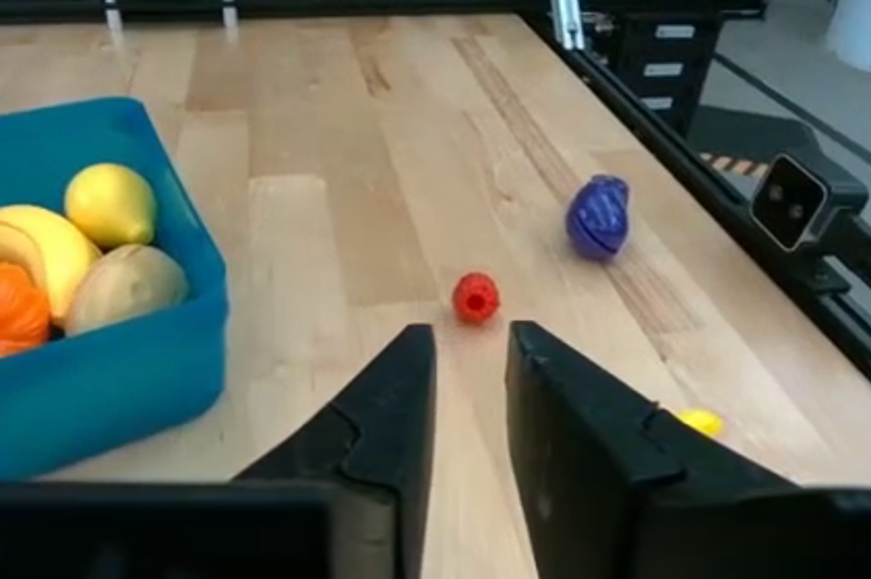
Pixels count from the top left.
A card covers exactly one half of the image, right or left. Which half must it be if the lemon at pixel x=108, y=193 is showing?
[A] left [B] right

[B] right

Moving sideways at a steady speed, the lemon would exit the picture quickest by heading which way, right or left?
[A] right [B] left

[B] left

